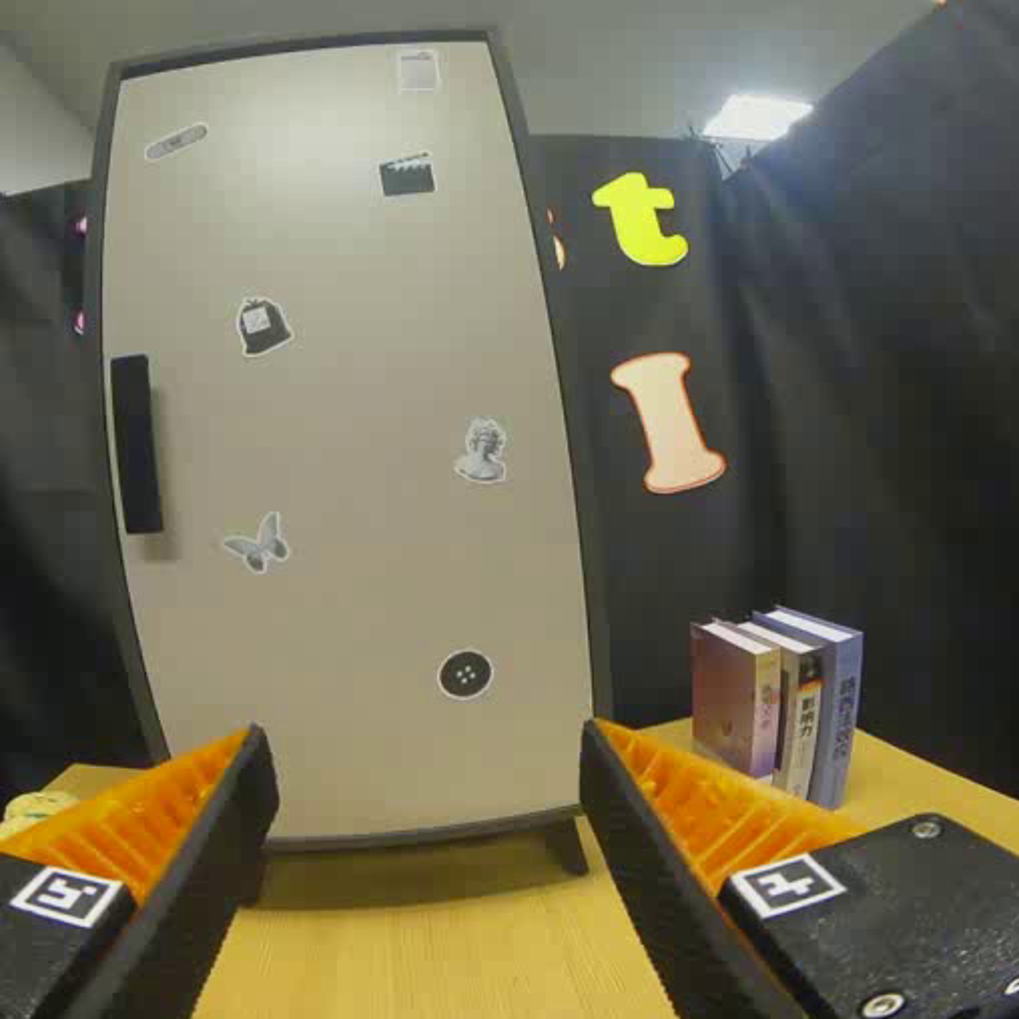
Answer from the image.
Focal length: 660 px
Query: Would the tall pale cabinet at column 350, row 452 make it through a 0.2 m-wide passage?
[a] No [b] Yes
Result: [a] No
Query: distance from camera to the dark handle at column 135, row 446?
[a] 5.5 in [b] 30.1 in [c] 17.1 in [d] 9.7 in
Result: [c] 17.1 in
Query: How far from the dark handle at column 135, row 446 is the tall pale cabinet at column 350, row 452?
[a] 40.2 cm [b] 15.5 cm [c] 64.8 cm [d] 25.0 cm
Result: [b] 15.5 cm
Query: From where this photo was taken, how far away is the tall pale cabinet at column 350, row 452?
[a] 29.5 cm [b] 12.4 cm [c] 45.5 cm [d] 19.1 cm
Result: [c] 45.5 cm
